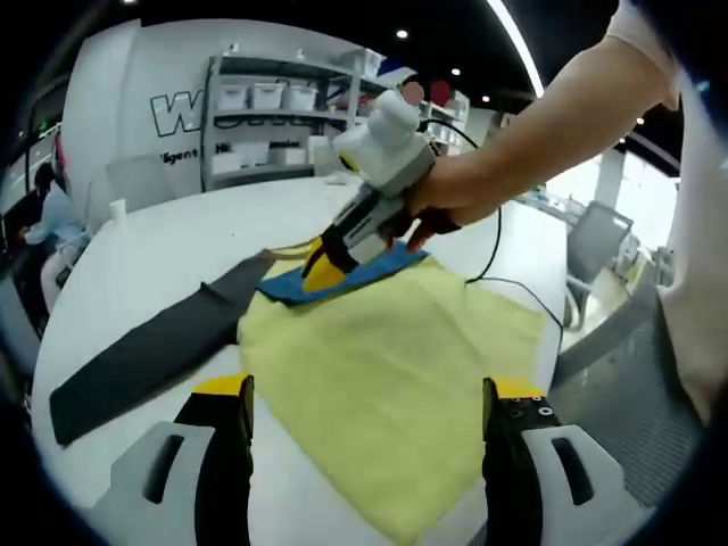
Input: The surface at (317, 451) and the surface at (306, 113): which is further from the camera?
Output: The surface at (306, 113)
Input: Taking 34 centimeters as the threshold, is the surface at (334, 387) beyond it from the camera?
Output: No
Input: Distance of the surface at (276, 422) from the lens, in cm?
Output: About 15.9 centimeters
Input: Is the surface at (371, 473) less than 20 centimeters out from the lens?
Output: Yes
